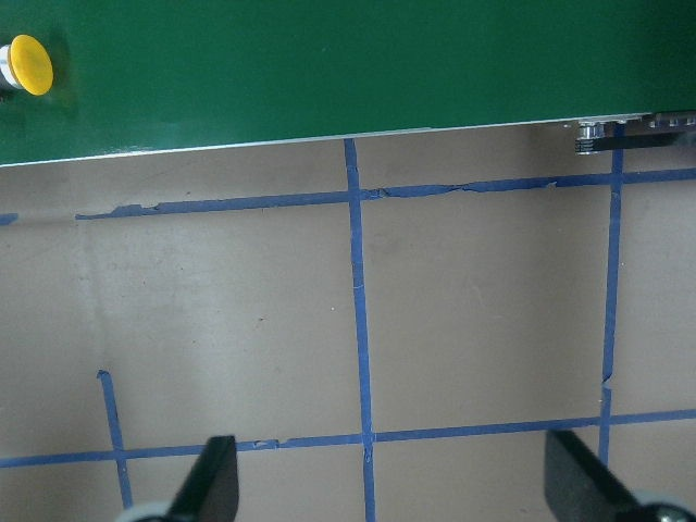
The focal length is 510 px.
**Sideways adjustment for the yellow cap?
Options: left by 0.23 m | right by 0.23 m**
left by 0.23 m

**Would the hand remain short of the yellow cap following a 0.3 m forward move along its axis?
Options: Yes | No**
No

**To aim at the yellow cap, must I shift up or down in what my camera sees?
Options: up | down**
up

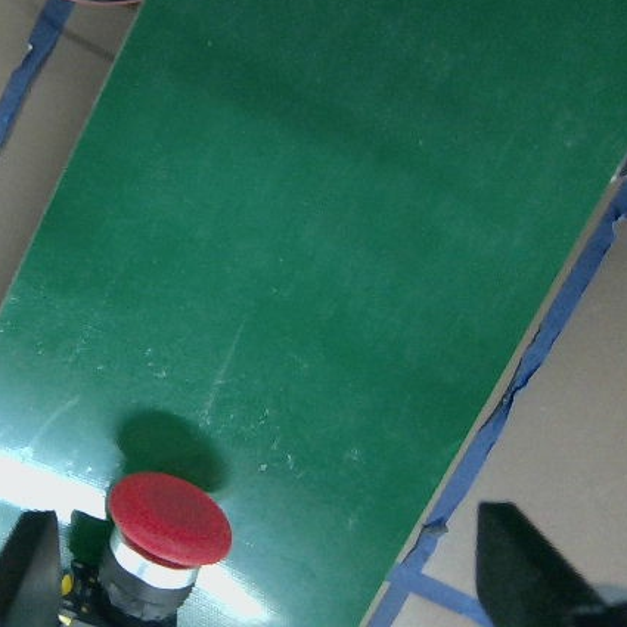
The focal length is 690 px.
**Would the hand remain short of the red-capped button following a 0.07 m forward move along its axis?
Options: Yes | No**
No

